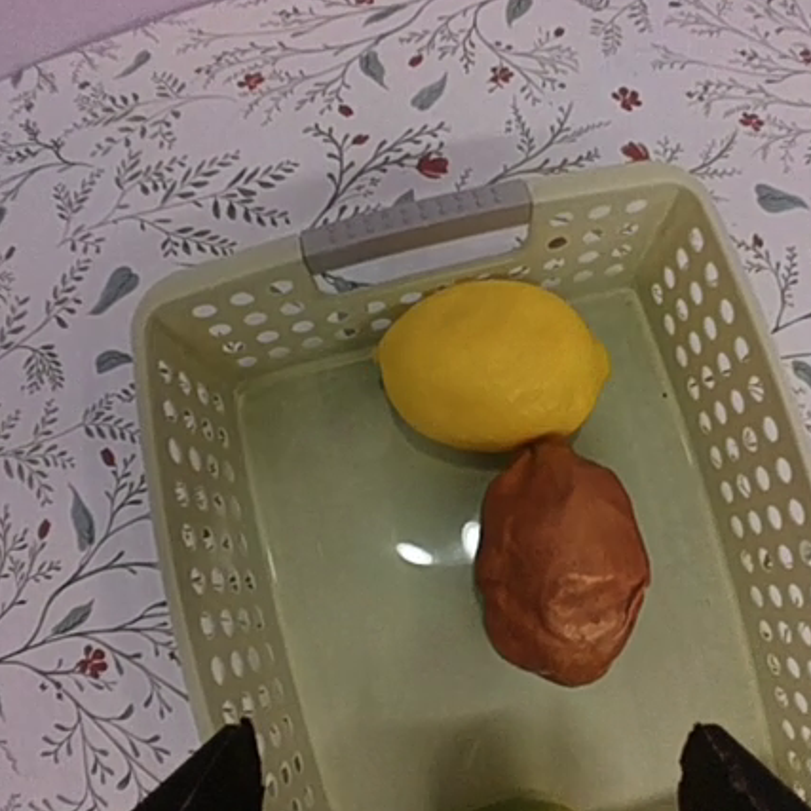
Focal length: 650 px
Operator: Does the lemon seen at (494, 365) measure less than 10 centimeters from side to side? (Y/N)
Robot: Y.
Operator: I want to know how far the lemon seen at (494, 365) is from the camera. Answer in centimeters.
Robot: About 22.3 centimeters.
